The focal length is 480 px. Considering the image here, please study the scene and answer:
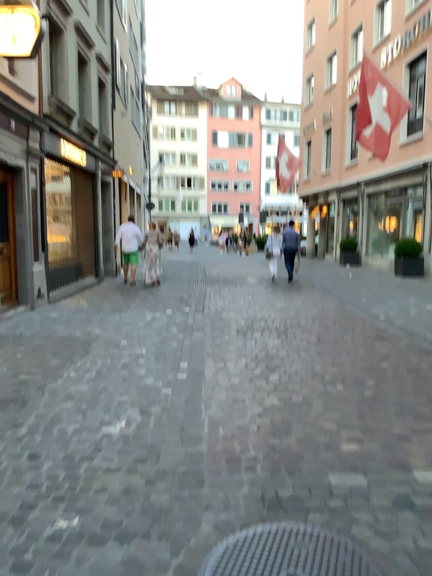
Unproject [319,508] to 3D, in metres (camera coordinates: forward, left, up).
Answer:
(2.24, -0.49, -1.06)

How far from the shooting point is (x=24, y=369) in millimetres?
4527

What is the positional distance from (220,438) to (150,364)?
1.80 m

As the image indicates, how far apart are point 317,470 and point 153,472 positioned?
2.98 feet

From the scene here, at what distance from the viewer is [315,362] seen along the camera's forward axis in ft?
14.0

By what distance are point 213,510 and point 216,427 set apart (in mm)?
937

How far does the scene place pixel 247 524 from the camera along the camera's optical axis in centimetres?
213

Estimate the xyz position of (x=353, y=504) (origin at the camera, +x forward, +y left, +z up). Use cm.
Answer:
(228, -66, -106)

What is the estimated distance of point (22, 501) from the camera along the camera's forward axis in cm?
237

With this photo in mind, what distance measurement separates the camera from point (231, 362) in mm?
4469

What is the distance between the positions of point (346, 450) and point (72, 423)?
1818 mm

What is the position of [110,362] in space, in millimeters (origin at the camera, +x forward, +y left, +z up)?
(4824, 1058, -813)

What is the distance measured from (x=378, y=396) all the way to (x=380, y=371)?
1.62ft

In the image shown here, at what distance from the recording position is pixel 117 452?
2877 mm

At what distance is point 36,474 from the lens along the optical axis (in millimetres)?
2586

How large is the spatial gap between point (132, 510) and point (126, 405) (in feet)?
4.71

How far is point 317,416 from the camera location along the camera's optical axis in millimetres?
3301

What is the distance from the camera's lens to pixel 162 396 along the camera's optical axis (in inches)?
154
